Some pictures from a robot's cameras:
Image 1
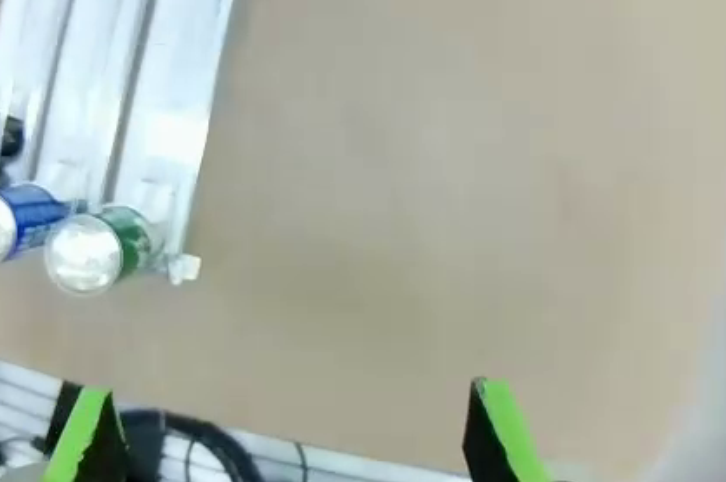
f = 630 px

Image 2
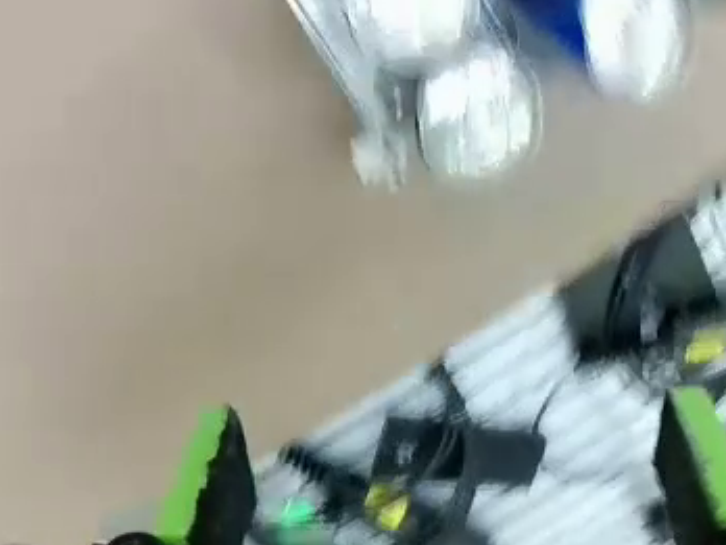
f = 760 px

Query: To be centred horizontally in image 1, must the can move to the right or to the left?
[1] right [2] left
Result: 1
